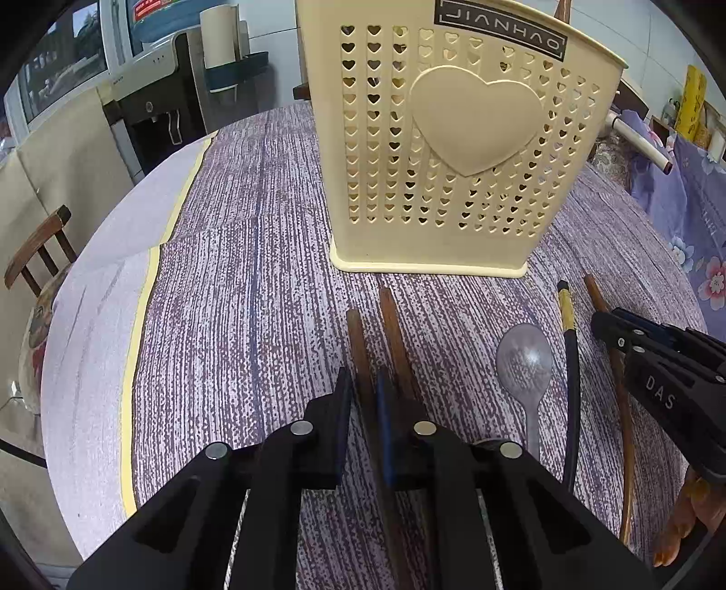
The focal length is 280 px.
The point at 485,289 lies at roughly 15.9cm from the camera.
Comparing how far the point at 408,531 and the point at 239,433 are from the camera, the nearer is the point at 408,531.
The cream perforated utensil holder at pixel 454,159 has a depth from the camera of 10.2cm.
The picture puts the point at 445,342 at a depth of 13.8cm.
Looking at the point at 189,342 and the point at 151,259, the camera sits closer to the point at 189,342.
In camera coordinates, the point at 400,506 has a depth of 9.4cm.
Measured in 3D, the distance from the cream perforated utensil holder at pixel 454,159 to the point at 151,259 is 22.6cm.
